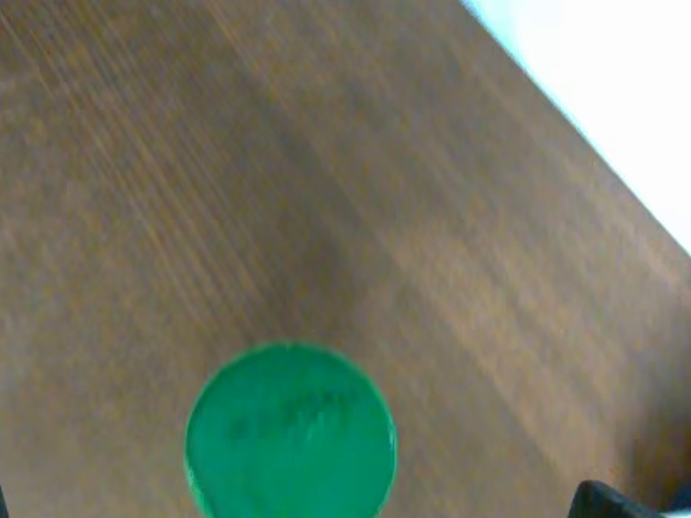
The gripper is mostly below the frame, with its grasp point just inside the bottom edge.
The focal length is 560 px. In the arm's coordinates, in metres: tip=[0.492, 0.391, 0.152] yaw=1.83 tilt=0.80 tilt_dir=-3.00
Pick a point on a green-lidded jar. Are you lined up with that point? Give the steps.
Green-lidded jar: at (292, 431)
Where the gripper would land if it went straight down: (251, 515)
Gap right in the picture: about 0.012 m
Gap up in the picture: about 0.025 m
Picture right, in the arm's axes = (cos(yaw), sin(yaw)) = (cos(1.83), sin(1.83)) = (-0.256, 0.967)
Picture up, in the arm's axes = (-sin(yaw), cos(yaw)) = (-0.967, -0.256)
Move = gap right * picture right + gap up * picture up = 0.012 * (-0.256, 0.967) + 0.025 * (-0.967, -0.256) = (-0.027, 0.005) m
New position = tip + move = (0.492, 0.391) + (-0.027, 0.005) = (0.465, 0.396) m
Distance to move = sqrt((-0.027)^2 + 0.005^2) = 0.027 m
Lined up (within 0.02 m)? 0.027 >= 0.02, so no
